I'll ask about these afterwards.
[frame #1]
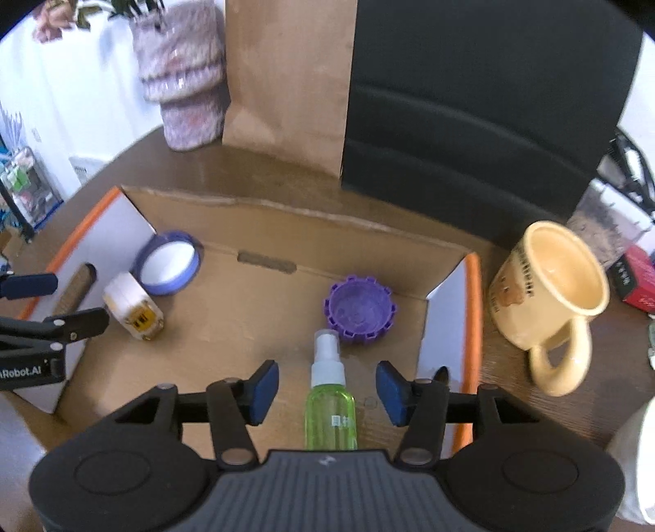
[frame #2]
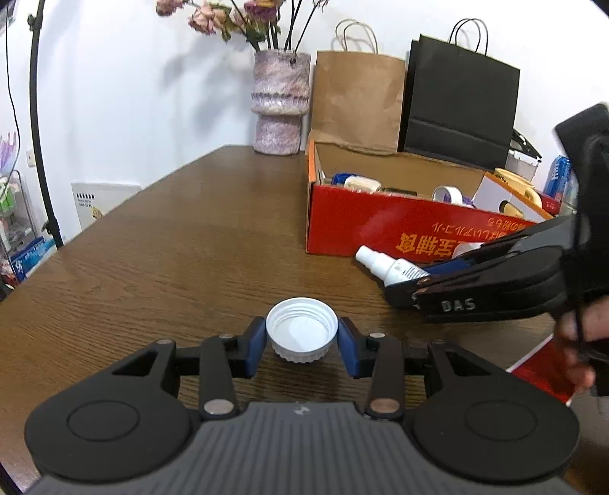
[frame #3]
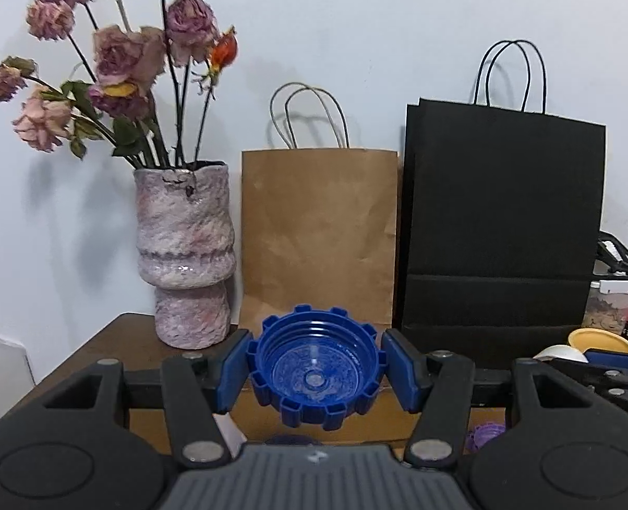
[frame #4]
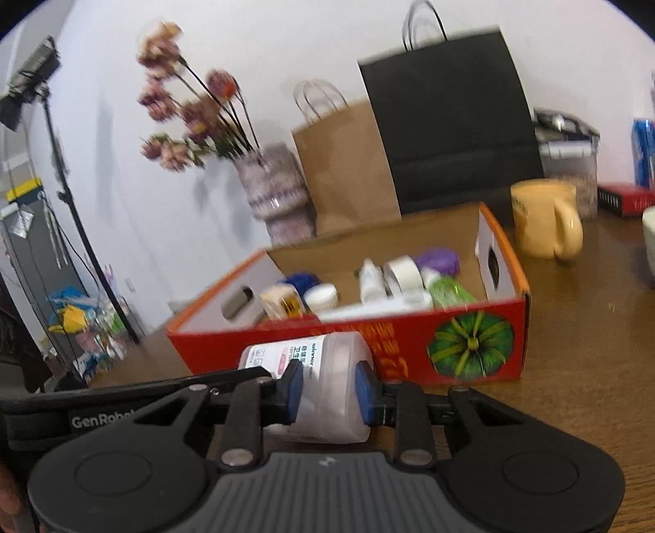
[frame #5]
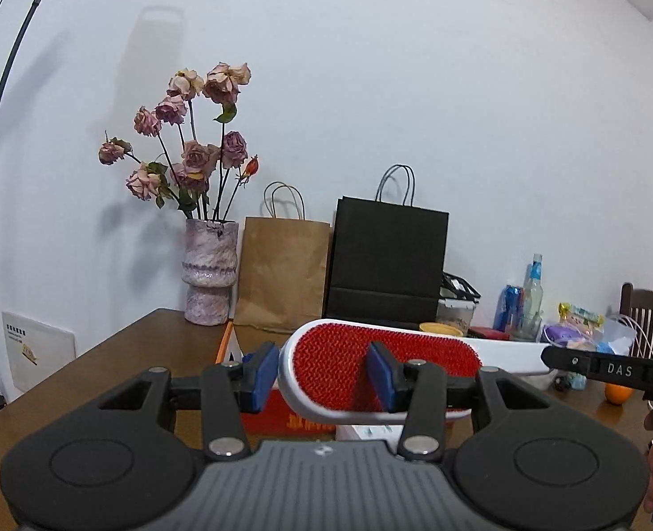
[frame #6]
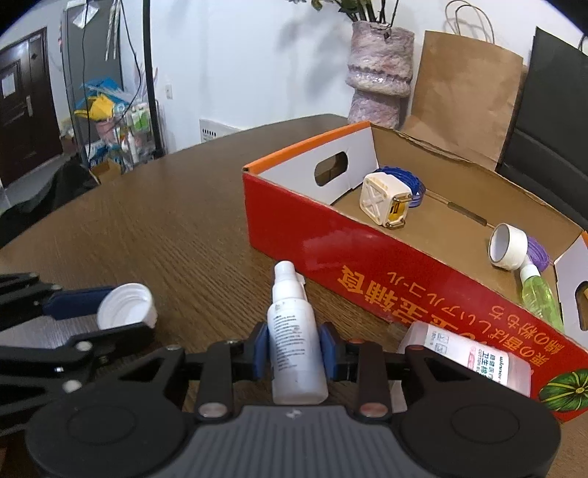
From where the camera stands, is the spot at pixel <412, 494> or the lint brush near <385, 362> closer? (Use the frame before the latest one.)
The spot at pixel <412, 494>

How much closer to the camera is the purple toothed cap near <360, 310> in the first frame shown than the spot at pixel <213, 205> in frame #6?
5.2 cm

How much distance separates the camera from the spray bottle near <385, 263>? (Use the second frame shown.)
Roughly 22.8 cm

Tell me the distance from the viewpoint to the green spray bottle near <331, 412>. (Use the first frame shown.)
Roughly 17.3 cm

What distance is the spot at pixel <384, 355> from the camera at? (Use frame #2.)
Roughly 9.0 cm

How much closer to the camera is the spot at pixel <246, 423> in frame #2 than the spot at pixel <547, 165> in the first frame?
15.3 cm

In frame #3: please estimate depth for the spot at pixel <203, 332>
Roughly 49.2 cm

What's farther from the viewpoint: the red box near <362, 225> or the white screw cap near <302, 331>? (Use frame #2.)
The red box

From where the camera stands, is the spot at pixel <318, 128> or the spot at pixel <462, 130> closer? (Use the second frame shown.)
The spot at pixel <462, 130>

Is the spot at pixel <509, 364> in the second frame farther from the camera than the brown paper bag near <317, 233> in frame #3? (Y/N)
N

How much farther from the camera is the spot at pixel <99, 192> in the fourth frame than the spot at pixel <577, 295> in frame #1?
96.1 cm

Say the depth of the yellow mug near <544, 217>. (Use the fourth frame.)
Roughly 28.1 cm

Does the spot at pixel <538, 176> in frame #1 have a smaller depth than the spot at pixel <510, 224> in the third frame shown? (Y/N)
Y

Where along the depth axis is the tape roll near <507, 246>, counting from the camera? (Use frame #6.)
Roughly 20.2 cm

